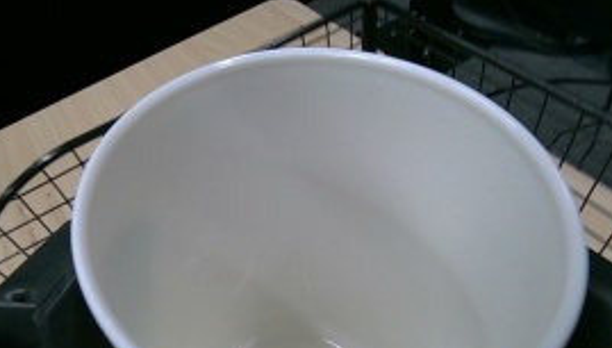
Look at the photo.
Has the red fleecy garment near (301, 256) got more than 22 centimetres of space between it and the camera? I can't spot any red fleecy garment.
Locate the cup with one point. (319, 269)
